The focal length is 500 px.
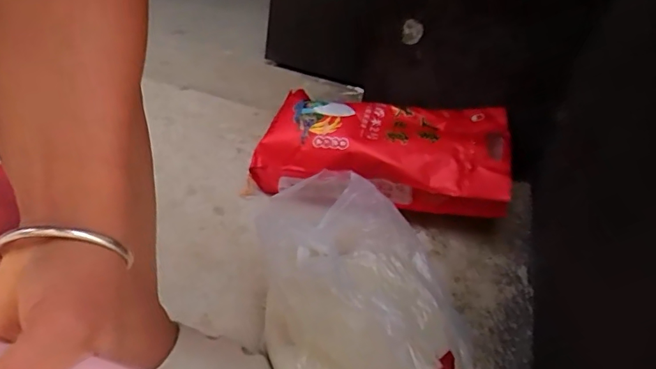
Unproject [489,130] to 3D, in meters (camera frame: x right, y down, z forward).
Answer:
(0.301, -0.101, 0.942)

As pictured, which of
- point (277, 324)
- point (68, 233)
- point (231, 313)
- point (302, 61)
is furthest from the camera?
point (302, 61)

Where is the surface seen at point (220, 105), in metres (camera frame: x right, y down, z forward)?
(-0.238, -0.176, 1.117)

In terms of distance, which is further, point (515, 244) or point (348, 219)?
point (515, 244)

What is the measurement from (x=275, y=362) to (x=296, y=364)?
1.32 inches

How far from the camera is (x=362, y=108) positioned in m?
0.898

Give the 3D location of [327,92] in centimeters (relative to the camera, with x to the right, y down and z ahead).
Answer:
(-0.2, -23.7, 130.1)

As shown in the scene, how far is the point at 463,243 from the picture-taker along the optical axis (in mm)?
907

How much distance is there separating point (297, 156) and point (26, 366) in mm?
652

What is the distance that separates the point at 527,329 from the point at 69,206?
727mm

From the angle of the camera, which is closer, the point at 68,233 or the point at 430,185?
the point at 68,233

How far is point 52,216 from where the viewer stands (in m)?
0.265

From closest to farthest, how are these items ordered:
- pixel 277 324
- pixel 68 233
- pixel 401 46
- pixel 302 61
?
pixel 68 233
pixel 277 324
pixel 401 46
pixel 302 61

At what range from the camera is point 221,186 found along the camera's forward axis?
3.070ft

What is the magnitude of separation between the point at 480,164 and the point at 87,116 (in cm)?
69.2

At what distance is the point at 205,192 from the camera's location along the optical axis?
91.5 centimetres

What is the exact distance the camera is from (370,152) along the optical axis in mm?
844

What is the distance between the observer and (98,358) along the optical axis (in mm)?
239

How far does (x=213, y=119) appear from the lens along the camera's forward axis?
108.6cm

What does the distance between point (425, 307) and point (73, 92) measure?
1.597ft

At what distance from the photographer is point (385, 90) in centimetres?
104.0

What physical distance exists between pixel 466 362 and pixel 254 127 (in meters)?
0.663

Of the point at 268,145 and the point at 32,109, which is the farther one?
the point at 268,145
